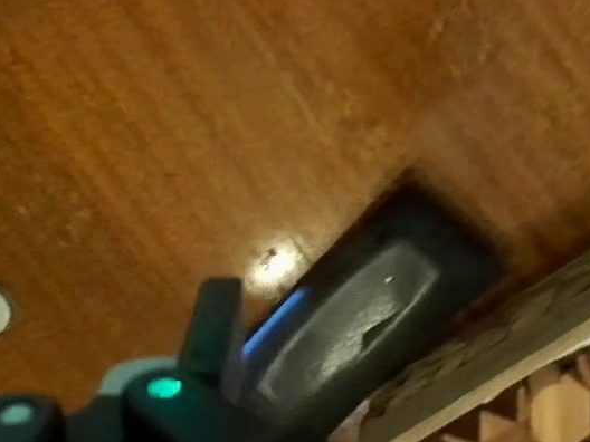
The point at (165, 44) from the point at (18, 179), distance? Answer in centimetres.
16
The point at (466, 39) from the point at (574, 76), distance? Answer in centimetres.
8
The point at (525, 279) from the point at (231, 307), distance? Answer in centimetres.
53
What's the camera's distance to the point at (231, 307)? Answer in centimetres.
14
From this vantage point, how far off is the point at (526, 155)? Answer in centimetres.
62
From this vantage point, how far off is the point at (165, 44)? Answer in centimetres.
62
